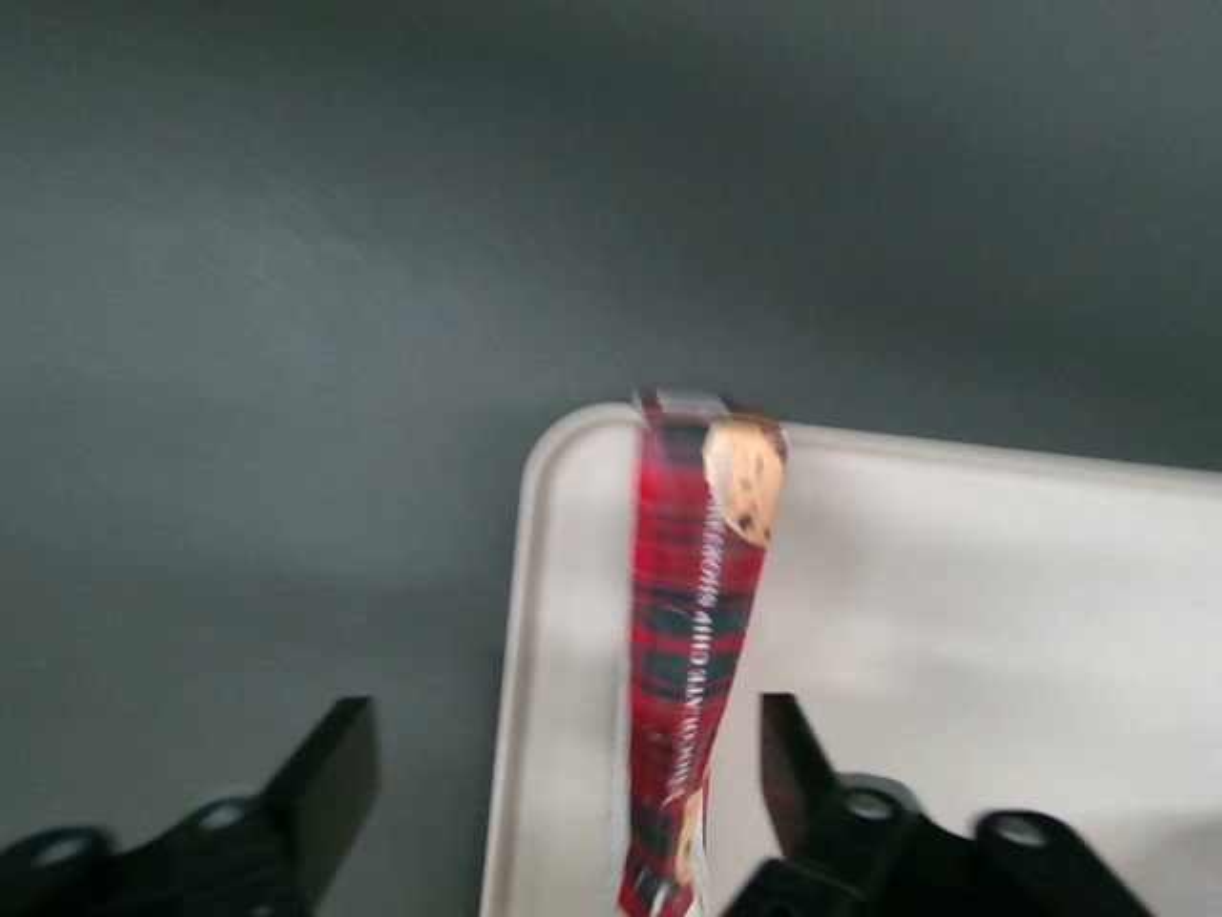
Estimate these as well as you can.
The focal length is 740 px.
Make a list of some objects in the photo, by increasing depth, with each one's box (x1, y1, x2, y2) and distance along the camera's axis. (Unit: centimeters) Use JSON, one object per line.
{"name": "red plaid cookie package", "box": [611, 390, 787, 917], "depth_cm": 17.4}
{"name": "white plastic tray", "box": [481, 405, 1222, 917], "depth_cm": 29.3}

